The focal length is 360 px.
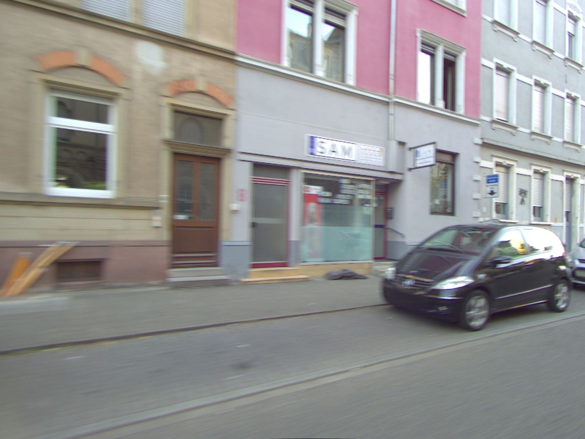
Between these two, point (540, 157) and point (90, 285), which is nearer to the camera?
point (90, 285)

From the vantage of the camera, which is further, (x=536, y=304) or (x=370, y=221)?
(x=370, y=221)

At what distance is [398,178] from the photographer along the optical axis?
1084cm

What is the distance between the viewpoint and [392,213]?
11.1 meters

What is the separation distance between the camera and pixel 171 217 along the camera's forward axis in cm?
802

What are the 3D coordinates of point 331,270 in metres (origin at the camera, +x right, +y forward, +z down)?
(1.05, 9.43, 1.29)

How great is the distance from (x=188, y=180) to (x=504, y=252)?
6.59m

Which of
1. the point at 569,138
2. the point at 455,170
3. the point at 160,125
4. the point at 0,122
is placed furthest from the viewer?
the point at 569,138

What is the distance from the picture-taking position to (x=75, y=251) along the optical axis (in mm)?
6945

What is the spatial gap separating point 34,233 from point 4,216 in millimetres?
511

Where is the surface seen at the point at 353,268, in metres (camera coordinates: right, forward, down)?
(1.72, 10.07, 1.33)

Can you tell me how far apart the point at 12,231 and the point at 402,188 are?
30.6ft

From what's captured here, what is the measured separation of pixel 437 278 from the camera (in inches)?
209

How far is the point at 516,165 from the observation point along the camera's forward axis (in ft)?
45.3

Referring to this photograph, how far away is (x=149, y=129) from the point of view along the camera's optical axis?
767 centimetres

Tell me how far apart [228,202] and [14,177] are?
12.6ft

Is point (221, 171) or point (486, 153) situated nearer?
point (221, 171)

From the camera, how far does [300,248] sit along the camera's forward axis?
367 inches

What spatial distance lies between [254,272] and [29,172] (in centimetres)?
465

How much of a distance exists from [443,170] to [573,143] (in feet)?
25.0

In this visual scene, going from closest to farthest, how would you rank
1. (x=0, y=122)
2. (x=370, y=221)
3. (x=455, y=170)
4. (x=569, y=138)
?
1. (x=0, y=122)
2. (x=370, y=221)
3. (x=455, y=170)
4. (x=569, y=138)

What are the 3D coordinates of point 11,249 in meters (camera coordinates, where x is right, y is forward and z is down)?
(-4.85, 6.56, 0.51)

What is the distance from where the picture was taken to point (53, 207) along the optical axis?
6.88 m
